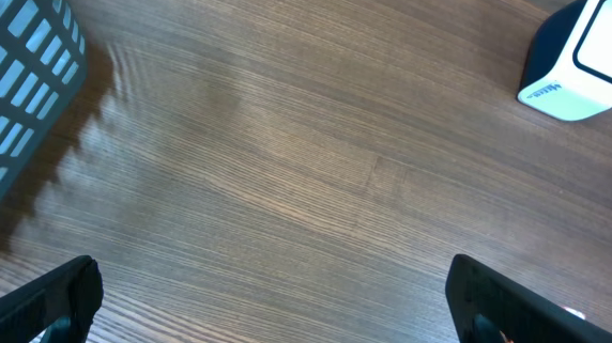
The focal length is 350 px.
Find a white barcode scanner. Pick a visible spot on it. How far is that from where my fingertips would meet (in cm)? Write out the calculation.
Where the fingertips would meet: at (270, 274), depth ≈ 9.5 cm
White barcode scanner: at (569, 74), depth ≈ 37.1 cm
Ahead = object depth - fingertip depth = 37.1 - 9.5 = 27.6 cm
Right of the fingertips ≈ 32.0 cm
Down from the fingertips ≈ -11.7 cm
Straight-line distance = √(ahead² + right² + down²) = √(27.6² + 32.0² + (-11.7)²) = 43.8 cm
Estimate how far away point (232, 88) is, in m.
0.371
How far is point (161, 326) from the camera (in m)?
0.320
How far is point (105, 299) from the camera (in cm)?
31.6
